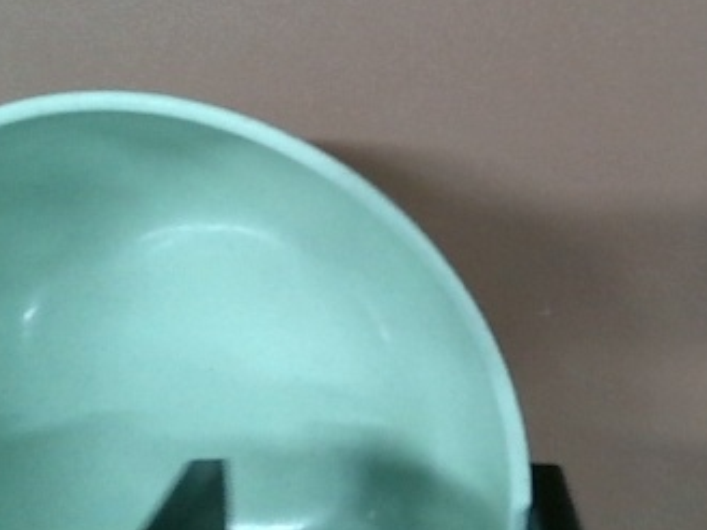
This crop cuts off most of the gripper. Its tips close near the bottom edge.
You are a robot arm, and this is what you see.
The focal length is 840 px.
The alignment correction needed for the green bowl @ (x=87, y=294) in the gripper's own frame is 0.066 m left and 0.037 m up.
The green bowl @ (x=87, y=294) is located 0.079 m from the end effector's fingertips.
